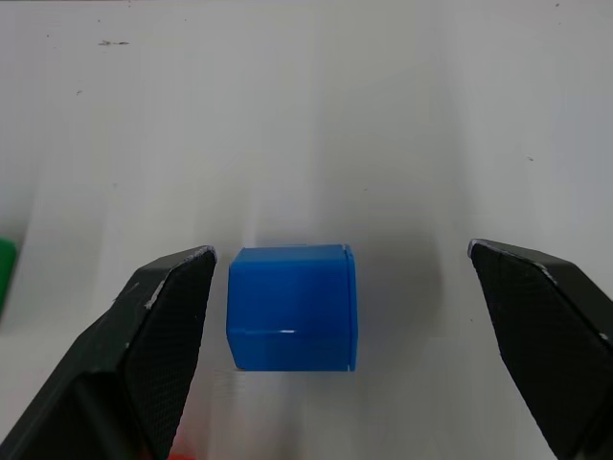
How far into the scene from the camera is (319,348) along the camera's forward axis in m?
0.086

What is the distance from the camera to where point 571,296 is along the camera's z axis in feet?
0.213

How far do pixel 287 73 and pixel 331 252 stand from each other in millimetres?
75

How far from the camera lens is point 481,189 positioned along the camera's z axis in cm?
11.9

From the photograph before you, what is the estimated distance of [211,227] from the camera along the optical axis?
4.63 inches

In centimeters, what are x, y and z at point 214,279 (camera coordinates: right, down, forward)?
(-2.8, 1.6, 11.5)

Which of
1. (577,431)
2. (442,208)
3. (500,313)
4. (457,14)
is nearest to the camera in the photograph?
(577,431)

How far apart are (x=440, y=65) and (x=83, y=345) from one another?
137 millimetres

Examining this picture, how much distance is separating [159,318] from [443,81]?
0.399ft

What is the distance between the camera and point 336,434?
0.097m

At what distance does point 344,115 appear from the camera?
0.130m

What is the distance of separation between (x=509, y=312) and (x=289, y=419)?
6.2 centimetres

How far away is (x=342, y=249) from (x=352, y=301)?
15 millimetres

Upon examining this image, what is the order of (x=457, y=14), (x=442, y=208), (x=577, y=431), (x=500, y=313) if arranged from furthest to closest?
(x=457, y=14), (x=442, y=208), (x=500, y=313), (x=577, y=431)

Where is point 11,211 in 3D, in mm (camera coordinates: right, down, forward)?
(-98, -5, 122)

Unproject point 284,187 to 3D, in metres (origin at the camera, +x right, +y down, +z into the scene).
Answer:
(-0.007, -0.013, 0.121)

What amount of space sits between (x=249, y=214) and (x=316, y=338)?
1.93 inches

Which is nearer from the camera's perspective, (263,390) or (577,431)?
(577,431)

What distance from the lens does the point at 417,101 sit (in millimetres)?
131

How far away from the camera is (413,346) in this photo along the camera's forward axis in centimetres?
10.1

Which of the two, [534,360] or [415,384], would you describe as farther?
[415,384]

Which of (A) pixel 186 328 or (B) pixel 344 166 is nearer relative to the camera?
(A) pixel 186 328

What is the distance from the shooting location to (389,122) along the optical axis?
128 millimetres
